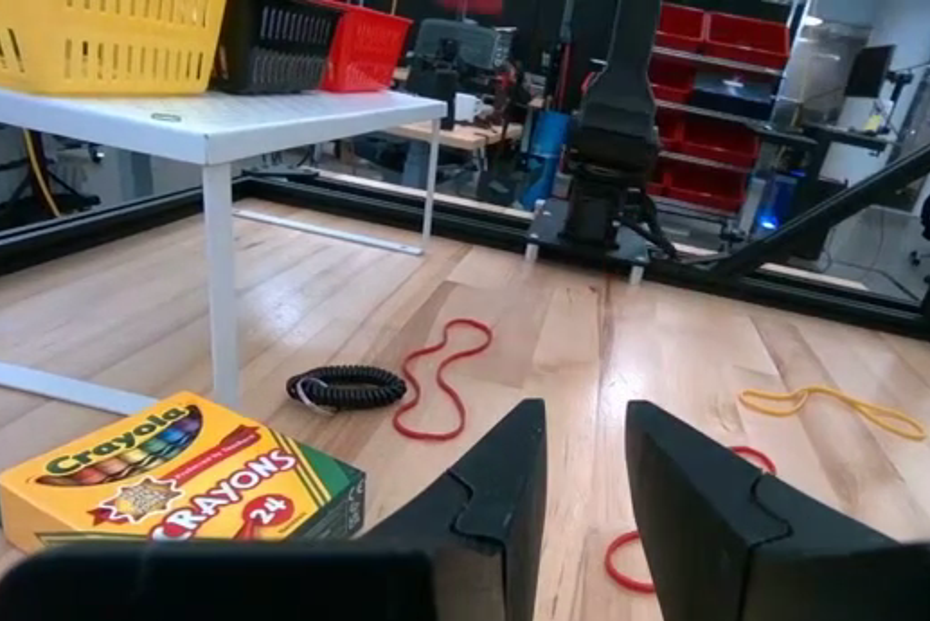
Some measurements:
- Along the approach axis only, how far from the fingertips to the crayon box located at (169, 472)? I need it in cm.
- 7.9 centimetres
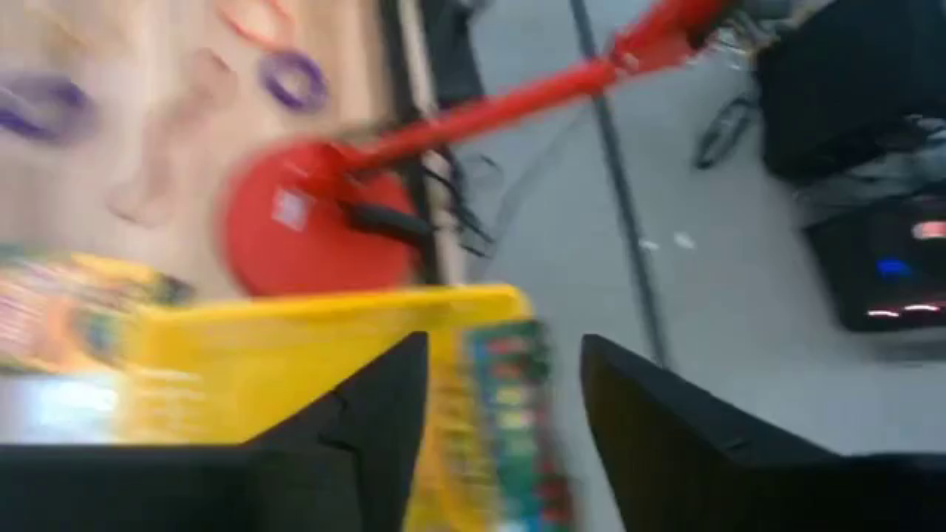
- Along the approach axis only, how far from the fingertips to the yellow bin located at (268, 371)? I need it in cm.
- 9.2 centimetres
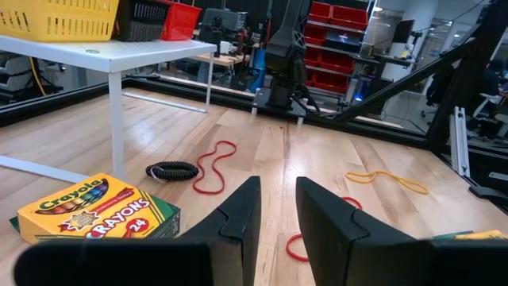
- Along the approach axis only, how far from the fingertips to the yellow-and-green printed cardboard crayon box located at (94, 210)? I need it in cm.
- 7.6 centimetres
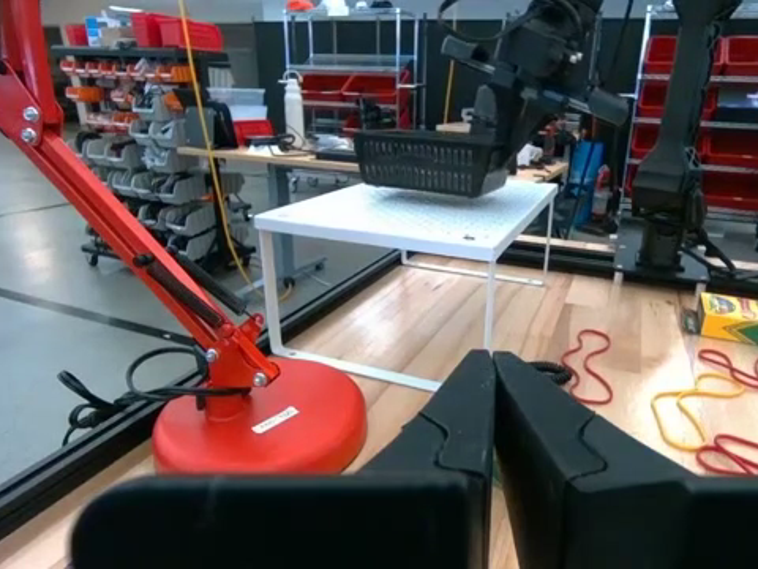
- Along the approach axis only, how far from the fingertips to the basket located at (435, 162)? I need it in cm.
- 40.3 centimetres
